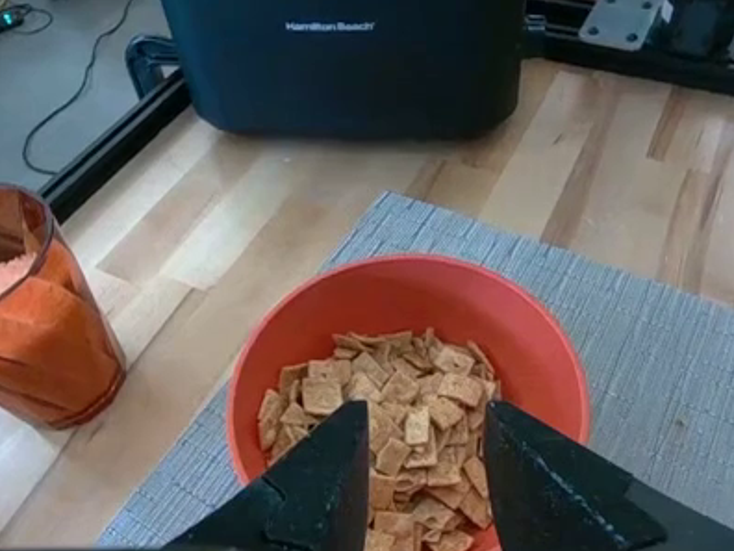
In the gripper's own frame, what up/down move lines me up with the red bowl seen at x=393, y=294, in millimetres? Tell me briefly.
Move 37 millimetres down.

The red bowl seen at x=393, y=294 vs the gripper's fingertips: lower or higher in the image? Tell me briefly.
In the image, the red bowl seen at x=393, y=294 appears higher than the gripper's fingertips.

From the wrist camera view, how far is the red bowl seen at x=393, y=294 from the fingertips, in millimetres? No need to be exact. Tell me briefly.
roughly 201 millimetres

